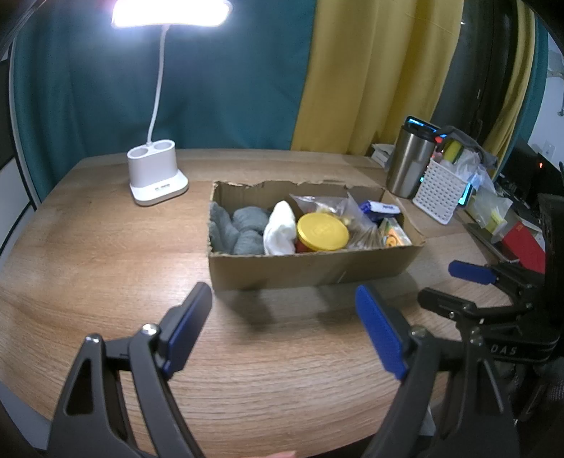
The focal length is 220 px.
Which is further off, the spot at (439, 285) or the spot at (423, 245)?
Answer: The spot at (439, 285)
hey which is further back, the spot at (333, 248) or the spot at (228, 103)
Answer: The spot at (228, 103)
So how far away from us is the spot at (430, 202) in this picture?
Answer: 40.2 centimeters
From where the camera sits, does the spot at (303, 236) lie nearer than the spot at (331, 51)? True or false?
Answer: True
